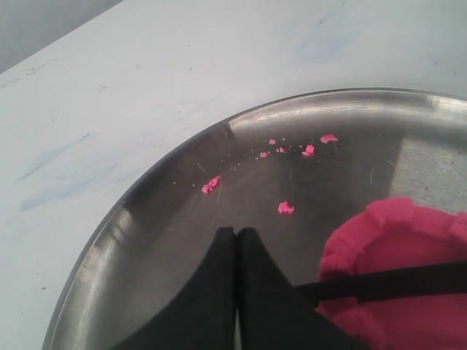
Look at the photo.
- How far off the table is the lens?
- 16.4cm.
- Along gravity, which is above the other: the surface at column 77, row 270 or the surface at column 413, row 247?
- The surface at column 413, row 247.
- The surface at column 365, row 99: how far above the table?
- 1.5cm.
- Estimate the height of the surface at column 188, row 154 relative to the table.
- 1.5cm.
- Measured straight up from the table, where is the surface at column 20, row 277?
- 0.0cm.
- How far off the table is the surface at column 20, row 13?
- 2.1cm.
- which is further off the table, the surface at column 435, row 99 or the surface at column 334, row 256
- The surface at column 334, row 256.
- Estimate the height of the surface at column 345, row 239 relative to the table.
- 4.8cm.
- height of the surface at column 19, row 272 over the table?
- 0.0cm.
